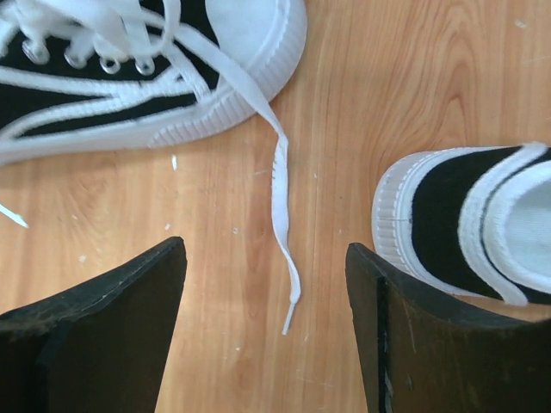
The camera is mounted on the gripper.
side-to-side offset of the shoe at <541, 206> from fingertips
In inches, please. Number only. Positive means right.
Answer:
4.7
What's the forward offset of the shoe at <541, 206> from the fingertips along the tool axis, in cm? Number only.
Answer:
1.8
